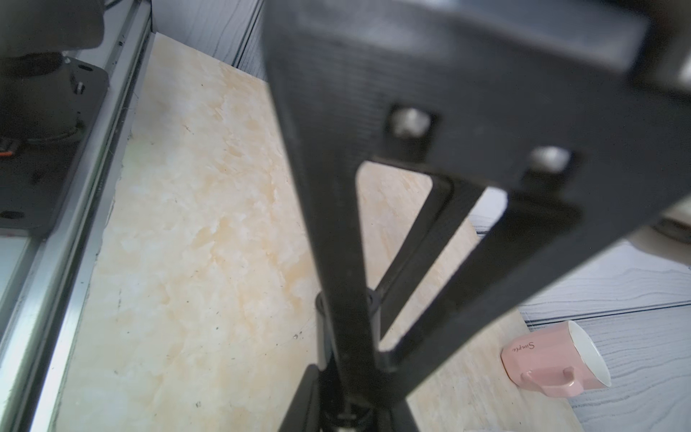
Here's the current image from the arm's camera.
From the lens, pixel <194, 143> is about 28.6cm away.
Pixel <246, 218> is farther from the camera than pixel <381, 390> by 21.0cm.
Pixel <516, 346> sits 38.5cm from the camera.
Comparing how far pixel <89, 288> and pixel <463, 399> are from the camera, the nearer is pixel <89, 288>.
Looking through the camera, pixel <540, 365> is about 35.5cm away.
